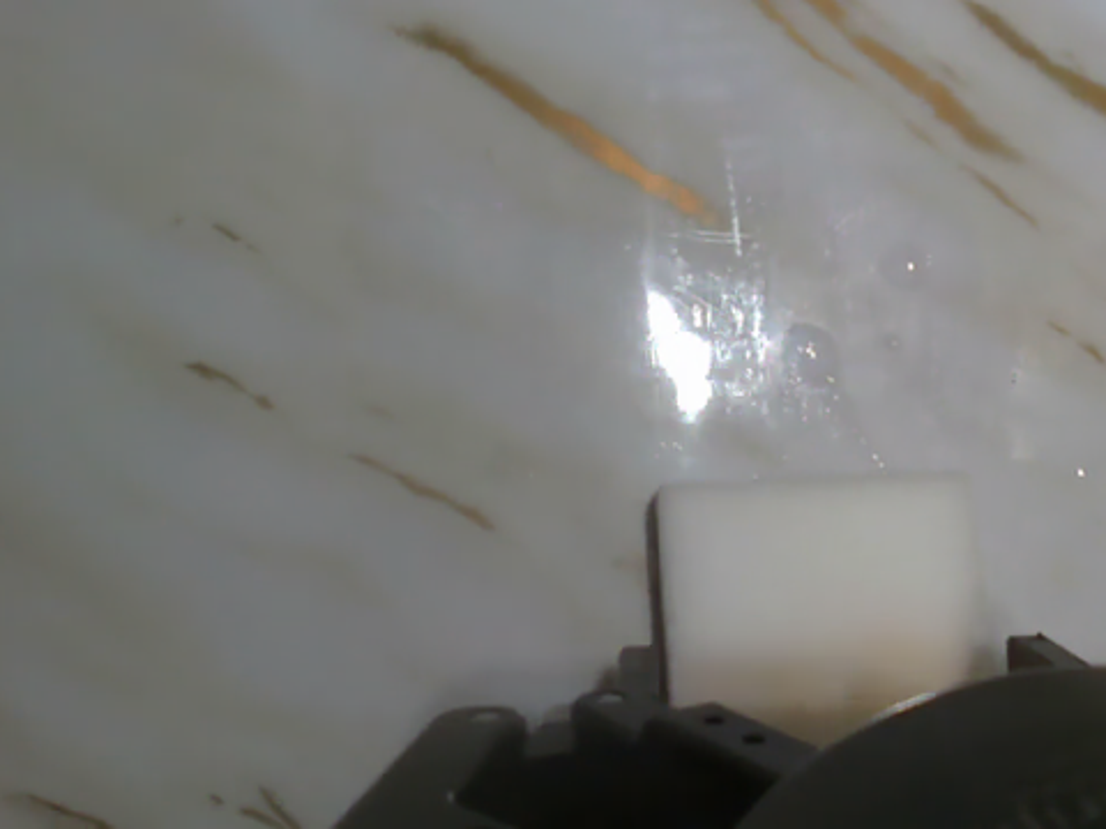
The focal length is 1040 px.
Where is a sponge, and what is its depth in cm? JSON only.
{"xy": [816, 588], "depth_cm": 22.1}
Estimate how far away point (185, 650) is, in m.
0.242
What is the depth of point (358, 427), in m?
0.249
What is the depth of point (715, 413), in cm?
25.2
